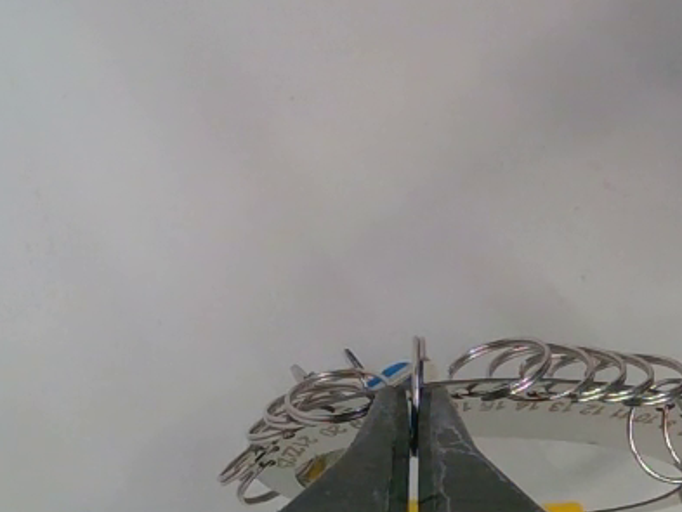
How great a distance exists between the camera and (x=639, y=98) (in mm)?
333

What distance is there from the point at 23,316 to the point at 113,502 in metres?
0.119

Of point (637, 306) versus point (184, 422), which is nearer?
point (637, 306)

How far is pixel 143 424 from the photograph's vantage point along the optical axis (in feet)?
1.123

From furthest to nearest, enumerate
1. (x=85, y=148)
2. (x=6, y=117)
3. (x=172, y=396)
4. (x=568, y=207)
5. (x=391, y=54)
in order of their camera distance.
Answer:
(x=6, y=117), (x=85, y=148), (x=391, y=54), (x=172, y=396), (x=568, y=207)

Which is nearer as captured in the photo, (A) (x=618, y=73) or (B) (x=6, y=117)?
(A) (x=618, y=73)

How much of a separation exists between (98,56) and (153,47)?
0.124ft

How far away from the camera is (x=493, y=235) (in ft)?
1.071

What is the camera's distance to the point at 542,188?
0.329 meters

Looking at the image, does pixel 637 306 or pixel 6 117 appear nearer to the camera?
pixel 637 306

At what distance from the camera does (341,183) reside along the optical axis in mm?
368

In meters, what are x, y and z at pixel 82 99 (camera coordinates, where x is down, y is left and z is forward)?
(-0.089, 0.148, 0.461)

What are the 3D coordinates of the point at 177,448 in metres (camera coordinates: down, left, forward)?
(0.084, 0.070, 0.330)

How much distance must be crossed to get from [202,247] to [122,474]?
0.113 meters

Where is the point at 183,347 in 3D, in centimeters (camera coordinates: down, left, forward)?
(4.3, 7.2, 35.4)

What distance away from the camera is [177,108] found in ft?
1.414

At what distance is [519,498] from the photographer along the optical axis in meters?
0.086

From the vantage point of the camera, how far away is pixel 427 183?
0.351 meters

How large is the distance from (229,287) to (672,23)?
0.798 feet

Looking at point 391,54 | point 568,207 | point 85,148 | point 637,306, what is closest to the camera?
point 637,306

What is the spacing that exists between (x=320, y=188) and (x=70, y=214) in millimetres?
143

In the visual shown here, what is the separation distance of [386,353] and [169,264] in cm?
12.7

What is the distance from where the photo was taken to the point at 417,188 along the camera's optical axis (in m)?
0.352
